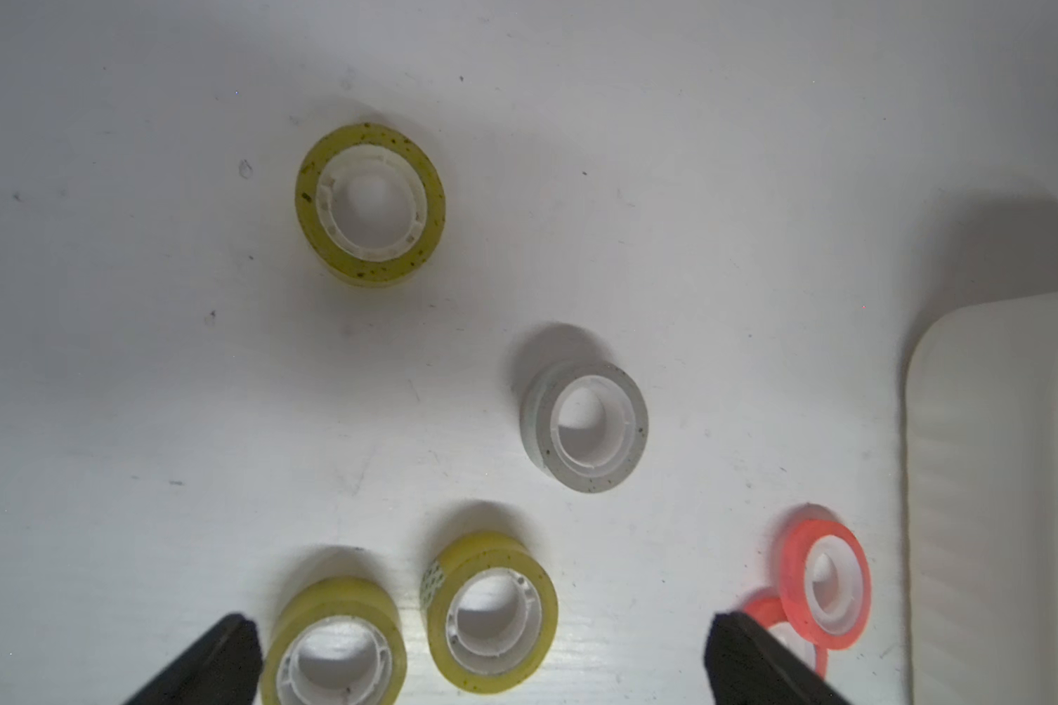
What's the minimum gripper opening that fits around the tape seen at (487, 646)?
A) 10 centimetres
B) 21 centimetres
C) 5 centimetres
D) 44 centimetres
C
Find the distance between the tape seen at (487, 646) and the camera.
A) 31 centimetres
B) 17 centimetres
C) 10 centimetres
B
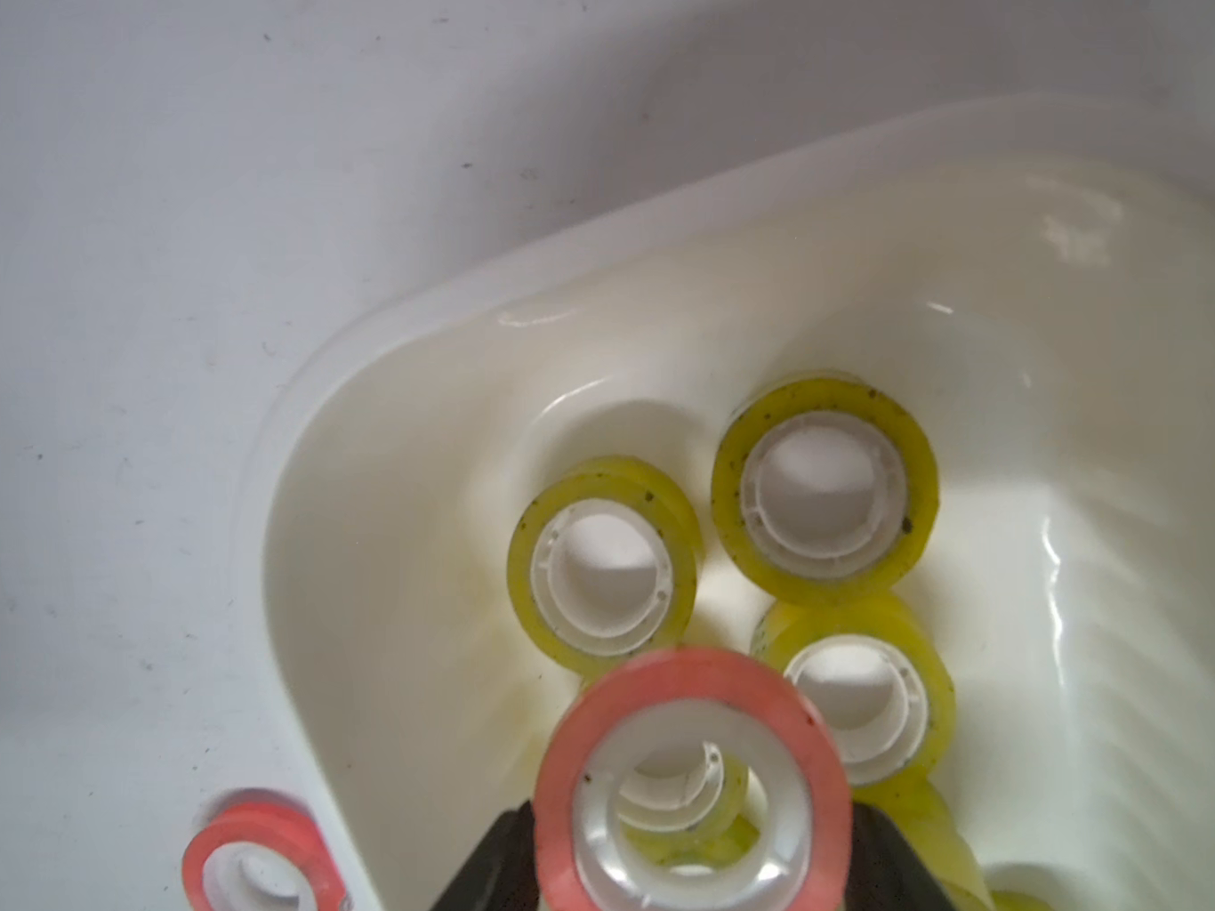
What's the minimum gripper opening that fits around the tape roll seen at (823, 464)?
A) 5 centimetres
B) 10 centimetres
A
Find the distance between the tape roll seen at (823, 464) and the camera.
A) 7 centimetres
B) 14 centimetres
B
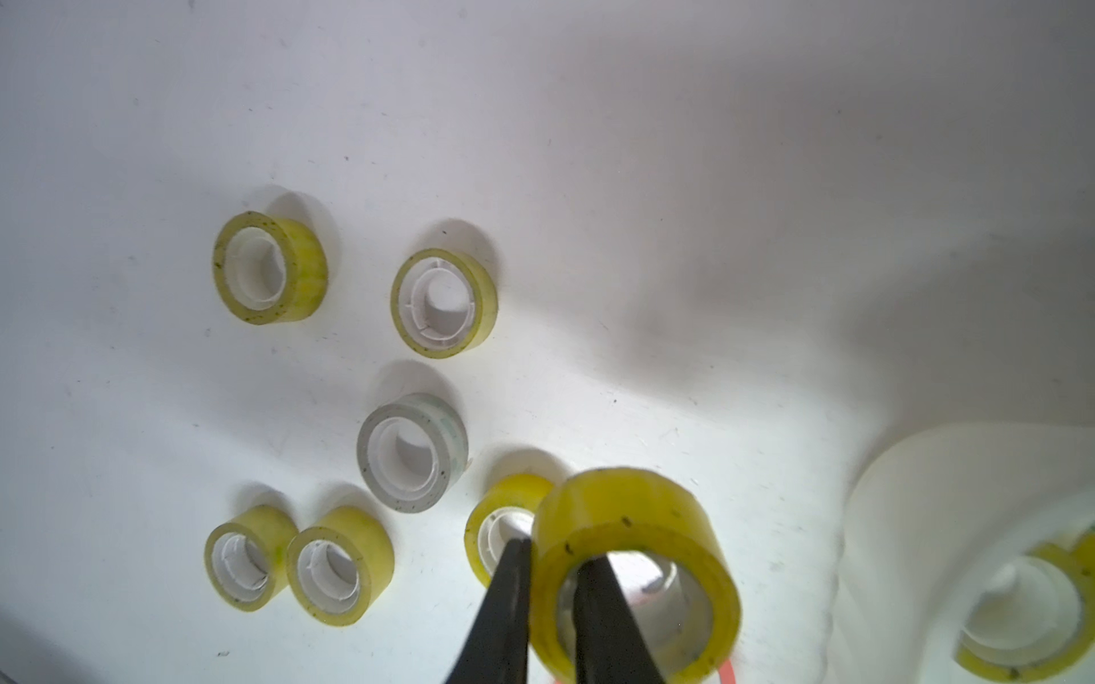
Find the distance between the tape roll seen at (268, 288) and the camera.
A) 19 centimetres
B) 10 centimetres
A
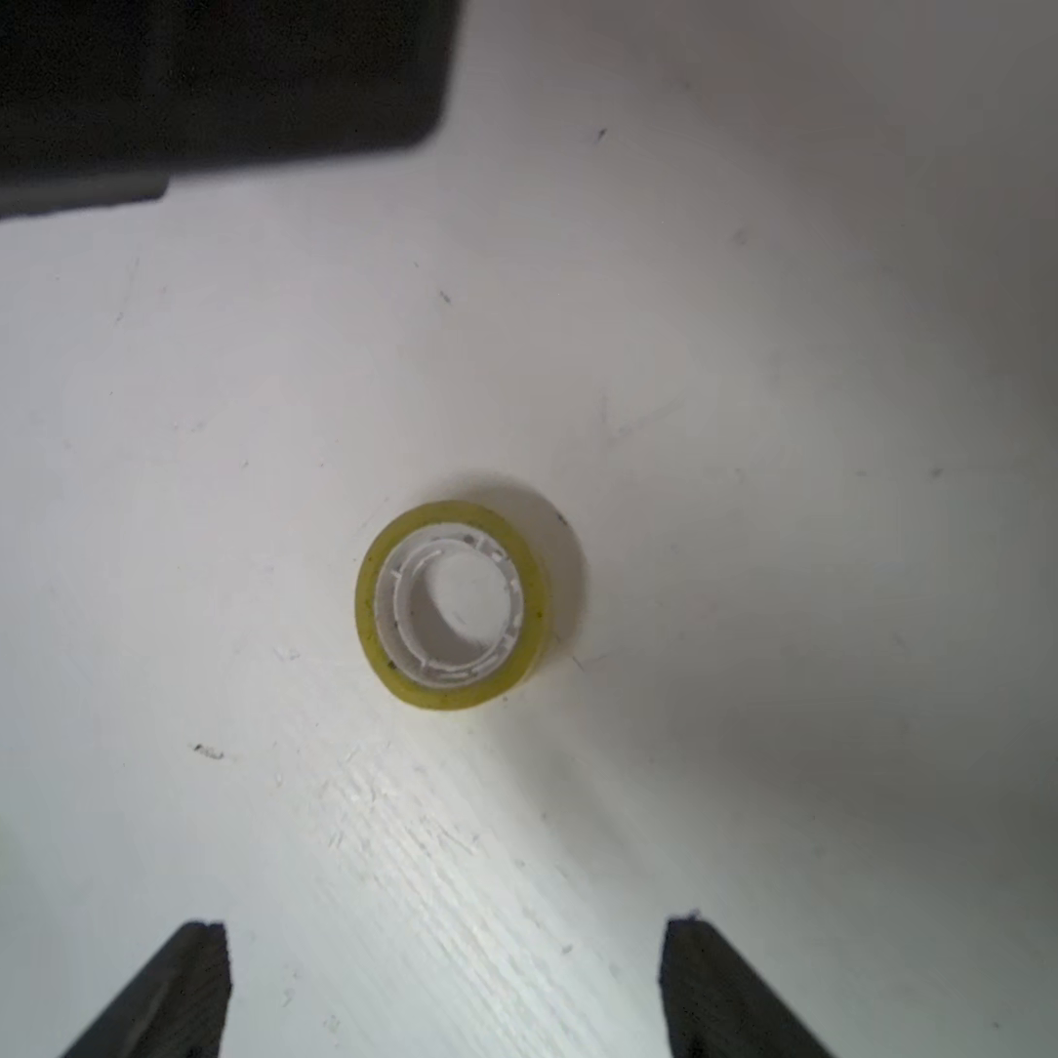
Find the distance between the tape and the camera.
A) 31 centimetres
B) 16 centimetres
B
